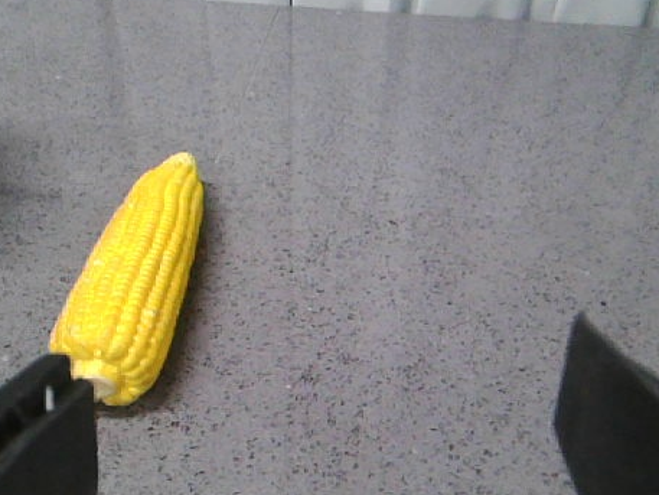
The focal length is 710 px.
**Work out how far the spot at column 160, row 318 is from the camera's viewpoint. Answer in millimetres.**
Roughly 322 mm.

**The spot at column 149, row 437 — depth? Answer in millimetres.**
It's about 315 mm away.

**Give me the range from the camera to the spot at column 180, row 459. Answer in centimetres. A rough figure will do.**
Its depth is about 31 cm.

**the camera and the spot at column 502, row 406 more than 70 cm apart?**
no

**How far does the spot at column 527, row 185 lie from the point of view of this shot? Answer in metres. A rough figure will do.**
Maybe 0.48 m.

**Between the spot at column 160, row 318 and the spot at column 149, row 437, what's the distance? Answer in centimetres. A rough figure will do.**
Somewhere around 5 cm.

